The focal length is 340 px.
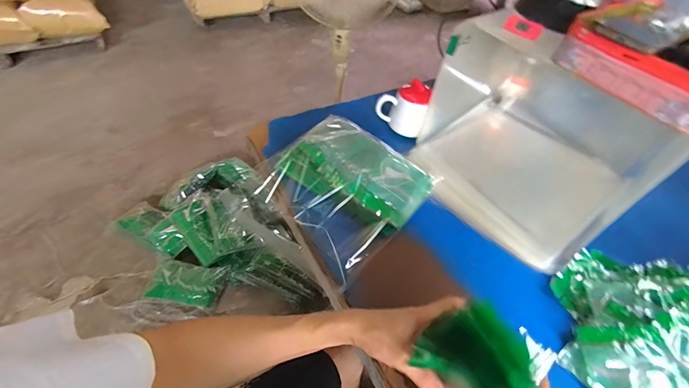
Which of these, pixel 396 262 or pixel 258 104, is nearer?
pixel 396 262

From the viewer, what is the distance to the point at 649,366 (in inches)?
17.79

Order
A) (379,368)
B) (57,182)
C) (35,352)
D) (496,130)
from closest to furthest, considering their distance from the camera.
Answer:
(35,352)
(379,368)
(496,130)
(57,182)

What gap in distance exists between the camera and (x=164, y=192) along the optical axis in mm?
1584

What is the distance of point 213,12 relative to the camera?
7.672ft

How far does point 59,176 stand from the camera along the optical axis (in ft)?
5.058

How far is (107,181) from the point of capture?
5.345 ft

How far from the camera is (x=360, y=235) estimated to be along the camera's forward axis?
560 mm

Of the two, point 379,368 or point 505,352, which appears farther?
point 379,368

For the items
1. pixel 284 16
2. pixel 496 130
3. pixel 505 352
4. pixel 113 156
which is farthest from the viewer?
pixel 284 16

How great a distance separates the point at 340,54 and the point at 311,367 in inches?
45.48

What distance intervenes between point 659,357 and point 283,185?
60.0 cm

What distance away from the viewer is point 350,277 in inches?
20.76

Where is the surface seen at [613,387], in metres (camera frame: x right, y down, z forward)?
(0.355, 0.256, 0.451)

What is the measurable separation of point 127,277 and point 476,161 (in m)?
1.298

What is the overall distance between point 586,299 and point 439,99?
0.433 meters

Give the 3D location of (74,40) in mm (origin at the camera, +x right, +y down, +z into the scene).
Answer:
(-1701, -968, 2150)

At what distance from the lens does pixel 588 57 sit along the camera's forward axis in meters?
0.441

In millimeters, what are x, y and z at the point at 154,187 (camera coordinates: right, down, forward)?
(-876, -31, 1569)

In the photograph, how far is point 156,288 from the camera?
1.212 meters

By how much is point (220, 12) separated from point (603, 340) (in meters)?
2.629

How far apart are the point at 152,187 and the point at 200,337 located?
4.520ft

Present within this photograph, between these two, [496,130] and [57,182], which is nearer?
[496,130]
